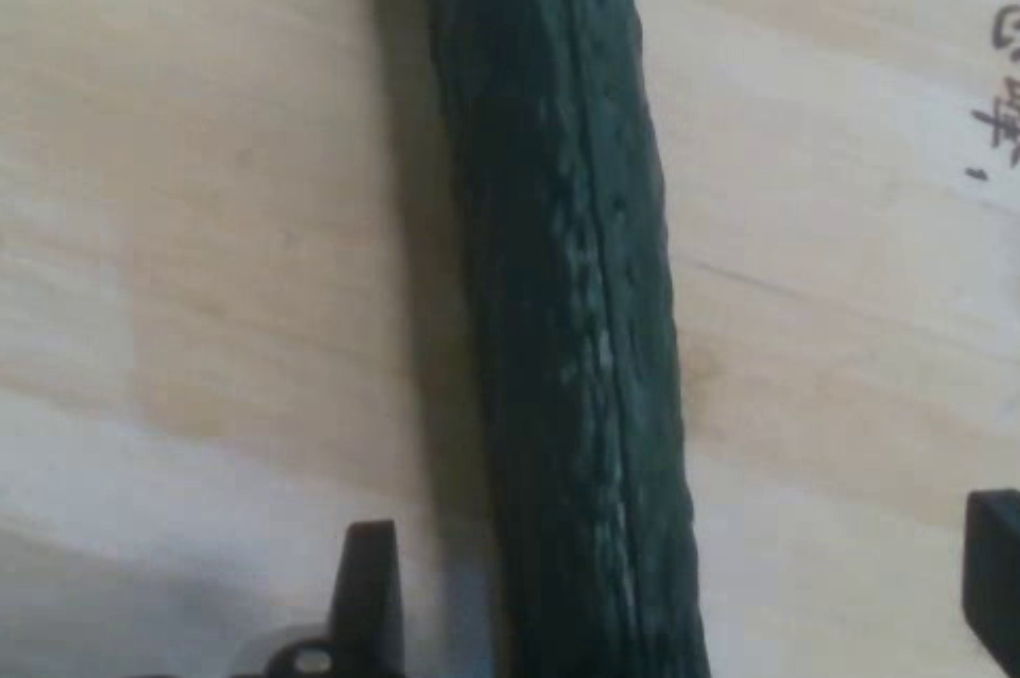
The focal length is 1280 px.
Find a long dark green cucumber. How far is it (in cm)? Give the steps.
Location: (535, 28)
Endpoints: (469, 298), (667, 272)
Span in the image = sqrt((667 - 469)**2 + (298 - 272)**2) = 200 px
True span ~ 3.6 cm
Depth = focal length * true span / span in the image = 1280 * 3.6 / 200 = 23.0 cm
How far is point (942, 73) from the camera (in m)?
0.291
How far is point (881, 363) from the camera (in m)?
0.276
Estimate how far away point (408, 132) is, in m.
0.260
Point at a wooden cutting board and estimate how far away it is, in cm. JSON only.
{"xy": [115, 325], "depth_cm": 24.0}
